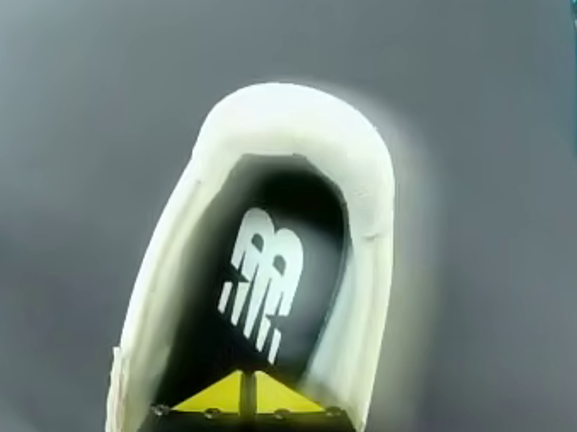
The estimated depth of the surface at x=484, y=65 from the camera is 20.3 cm.
Seen from the camera, the surface at x=119, y=169 lies at a depth of 18.3 cm.
The surface at x=540, y=250 and the surface at x=310, y=5 sit about 21.2 cm from each other.
In the real scene, the surface at x=119, y=169 and the surface at x=511, y=133 are separated by 24.0 cm, point to point.
In camera coordinates, the surface at x=310, y=5 has a depth of 20.0 cm.
